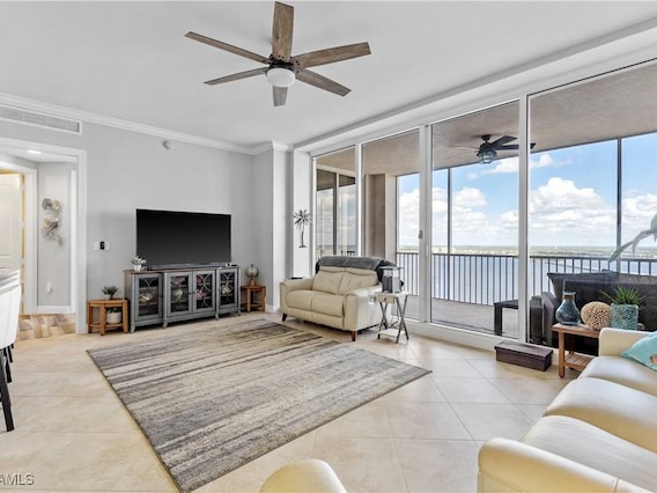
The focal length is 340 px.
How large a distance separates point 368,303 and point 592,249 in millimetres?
2267

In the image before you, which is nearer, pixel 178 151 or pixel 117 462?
pixel 117 462

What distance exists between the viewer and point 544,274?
3.39 metres

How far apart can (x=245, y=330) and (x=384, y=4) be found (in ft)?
12.2

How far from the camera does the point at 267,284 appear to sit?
18.7ft

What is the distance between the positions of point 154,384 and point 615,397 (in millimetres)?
2923

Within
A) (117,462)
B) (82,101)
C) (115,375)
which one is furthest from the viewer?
(82,101)

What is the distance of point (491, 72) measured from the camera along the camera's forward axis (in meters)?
3.27

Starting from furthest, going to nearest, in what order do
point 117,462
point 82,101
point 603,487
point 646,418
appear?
point 82,101 > point 117,462 > point 646,418 > point 603,487

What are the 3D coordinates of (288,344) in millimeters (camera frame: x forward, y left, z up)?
(3754, 447, -1094)

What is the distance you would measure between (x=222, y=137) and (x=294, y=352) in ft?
11.8

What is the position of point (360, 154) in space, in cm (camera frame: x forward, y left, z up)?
(515, -49, 141)

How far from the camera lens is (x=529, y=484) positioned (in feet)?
2.78

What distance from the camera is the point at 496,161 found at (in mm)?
3840

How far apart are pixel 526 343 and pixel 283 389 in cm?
248

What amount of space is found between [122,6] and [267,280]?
13.4 ft

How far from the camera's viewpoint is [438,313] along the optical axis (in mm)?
4337

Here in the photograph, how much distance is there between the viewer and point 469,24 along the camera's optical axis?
254cm

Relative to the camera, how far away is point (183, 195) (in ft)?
17.0

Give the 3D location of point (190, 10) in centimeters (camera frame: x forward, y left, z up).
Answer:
(237, 98, 167)

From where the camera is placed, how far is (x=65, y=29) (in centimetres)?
254

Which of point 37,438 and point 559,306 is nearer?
point 37,438

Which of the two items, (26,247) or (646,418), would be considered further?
(26,247)
